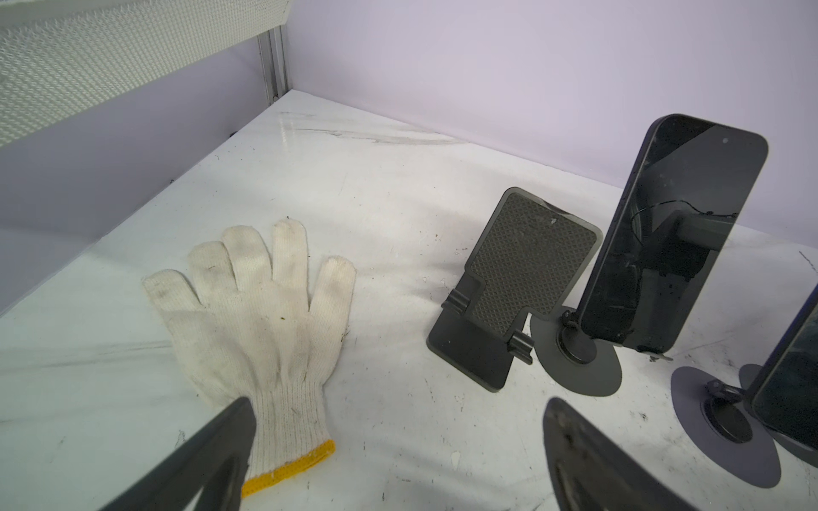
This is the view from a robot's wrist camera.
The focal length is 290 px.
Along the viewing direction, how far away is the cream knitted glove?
22 cm

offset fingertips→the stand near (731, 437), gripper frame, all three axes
right: 27 cm, down: 15 cm, forward: 8 cm

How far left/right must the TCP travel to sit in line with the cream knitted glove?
left: 11 cm

